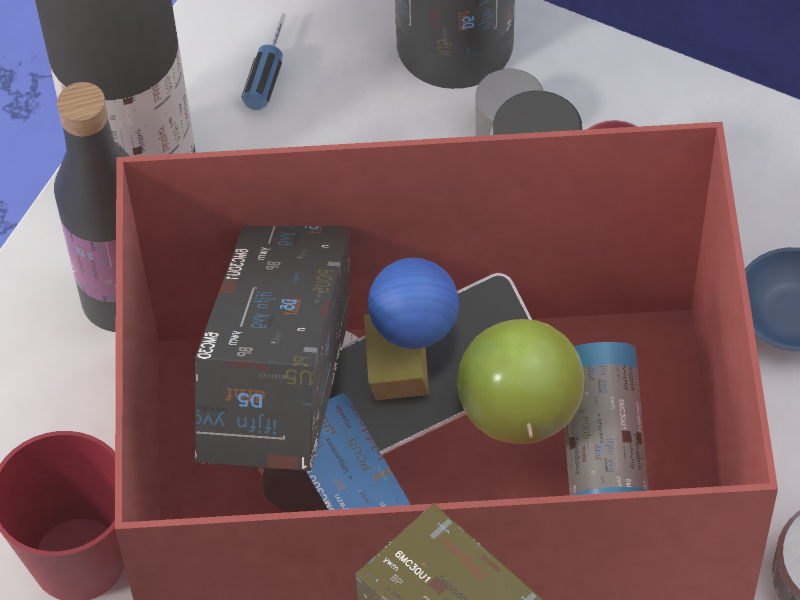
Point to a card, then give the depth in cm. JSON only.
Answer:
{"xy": [351, 463], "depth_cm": 162.7}

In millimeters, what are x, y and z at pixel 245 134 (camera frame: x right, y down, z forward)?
(-113, -121, 1875)

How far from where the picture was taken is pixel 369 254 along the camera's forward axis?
170.0 cm

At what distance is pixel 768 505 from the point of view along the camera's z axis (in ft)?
4.856

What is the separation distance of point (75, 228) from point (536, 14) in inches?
17.07

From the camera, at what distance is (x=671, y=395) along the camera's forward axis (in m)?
1.747

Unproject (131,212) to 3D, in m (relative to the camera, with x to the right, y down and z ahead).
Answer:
(-0.171, -0.056, 1.633)

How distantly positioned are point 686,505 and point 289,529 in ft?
0.752

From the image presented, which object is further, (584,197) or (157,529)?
(584,197)

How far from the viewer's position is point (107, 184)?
1.654m

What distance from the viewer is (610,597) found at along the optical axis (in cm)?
157.4

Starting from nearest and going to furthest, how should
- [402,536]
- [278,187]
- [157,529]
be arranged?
[402,536]
[157,529]
[278,187]

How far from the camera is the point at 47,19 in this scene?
1.652 m

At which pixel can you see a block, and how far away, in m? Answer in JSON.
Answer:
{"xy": [394, 367], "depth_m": 1.613}

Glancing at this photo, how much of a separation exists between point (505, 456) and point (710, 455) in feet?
0.453

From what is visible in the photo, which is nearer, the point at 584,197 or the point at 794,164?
the point at 584,197

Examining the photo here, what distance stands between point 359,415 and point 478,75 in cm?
34.9

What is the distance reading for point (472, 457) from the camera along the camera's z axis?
1725mm

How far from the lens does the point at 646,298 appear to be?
1.767 meters
